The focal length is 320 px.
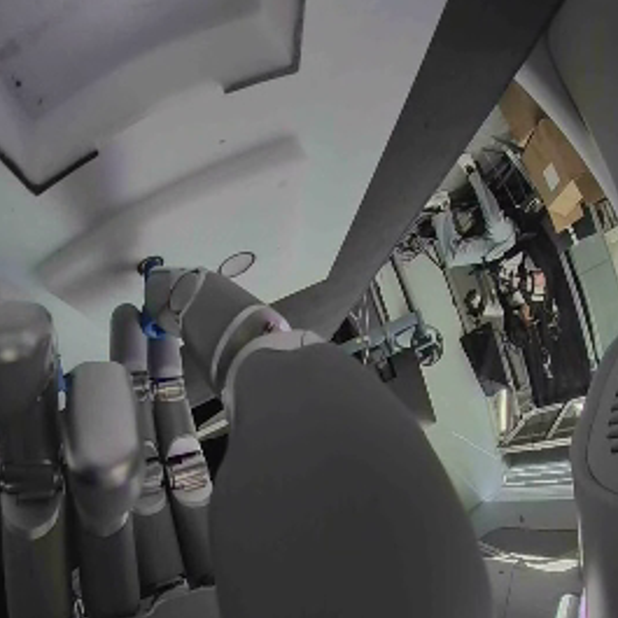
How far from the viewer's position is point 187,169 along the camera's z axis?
0.103 m

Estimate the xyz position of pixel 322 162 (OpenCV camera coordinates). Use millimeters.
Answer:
(8, -53, 140)

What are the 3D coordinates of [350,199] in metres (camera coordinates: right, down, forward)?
(0.025, -0.051, 0.184)

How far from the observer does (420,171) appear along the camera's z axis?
0.203 m

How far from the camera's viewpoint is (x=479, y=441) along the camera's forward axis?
3.203 metres

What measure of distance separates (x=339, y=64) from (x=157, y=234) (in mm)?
81

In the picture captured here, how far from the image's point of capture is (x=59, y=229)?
0.281ft

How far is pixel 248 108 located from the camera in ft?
0.313

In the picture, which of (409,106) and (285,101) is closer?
(285,101)

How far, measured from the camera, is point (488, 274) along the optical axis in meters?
2.777

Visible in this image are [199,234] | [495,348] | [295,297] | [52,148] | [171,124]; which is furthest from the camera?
[495,348]

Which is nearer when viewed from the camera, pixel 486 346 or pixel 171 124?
pixel 171 124

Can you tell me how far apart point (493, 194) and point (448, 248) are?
22.17 inches

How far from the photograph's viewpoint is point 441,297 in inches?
126.25

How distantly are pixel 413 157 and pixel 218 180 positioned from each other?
4.97 inches

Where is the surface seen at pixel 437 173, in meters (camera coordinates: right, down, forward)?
(0.092, -0.079, 0.216)

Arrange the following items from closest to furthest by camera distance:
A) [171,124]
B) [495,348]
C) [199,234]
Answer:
[171,124] → [199,234] → [495,348]

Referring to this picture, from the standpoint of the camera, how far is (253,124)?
4.03 inches

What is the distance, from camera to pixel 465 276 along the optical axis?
9.825 ft

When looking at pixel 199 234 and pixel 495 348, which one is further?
pixel 495 348

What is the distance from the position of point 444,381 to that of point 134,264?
3.483m

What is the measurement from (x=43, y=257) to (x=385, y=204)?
0.673 ft

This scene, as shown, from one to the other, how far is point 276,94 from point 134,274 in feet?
0.274
